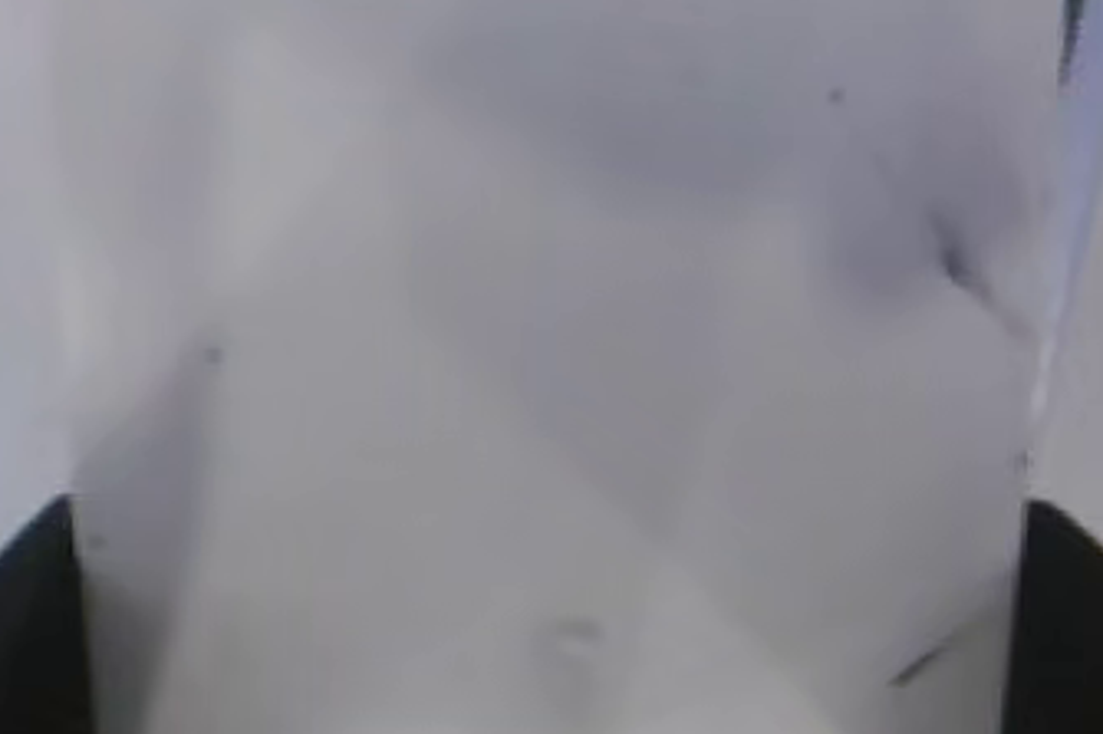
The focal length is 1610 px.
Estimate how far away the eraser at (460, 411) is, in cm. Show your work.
Real span ≈ 5.8 cm
Endpoints: (93, 411), (1025, 411)
Apparent span = 1025 − 93 = 932 px
Distance = focal length × real span / apparent span = 1610 × 5.8 / 932 = 10.0 cm
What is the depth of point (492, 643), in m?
0.104
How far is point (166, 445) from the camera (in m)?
0.101
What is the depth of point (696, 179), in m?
0.097
